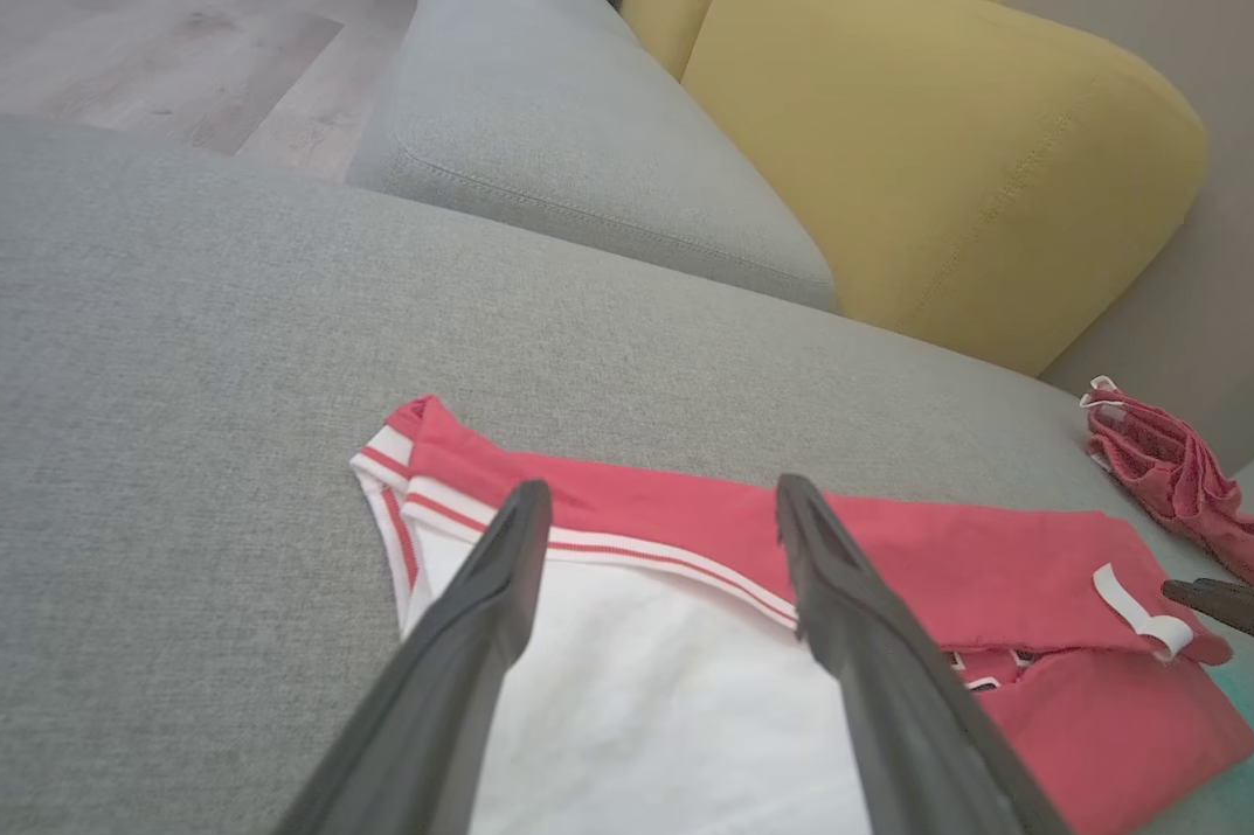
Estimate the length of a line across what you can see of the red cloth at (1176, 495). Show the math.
Real span ≈ 6.1 cm
Edges: (1154, 518), (1214, 457)
Span in the image = √((1214 - 1154)² + (518 - 457)²) = 86 px
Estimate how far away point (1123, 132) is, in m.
0.568
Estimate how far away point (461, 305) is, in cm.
28.7
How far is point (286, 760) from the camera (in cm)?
13.8
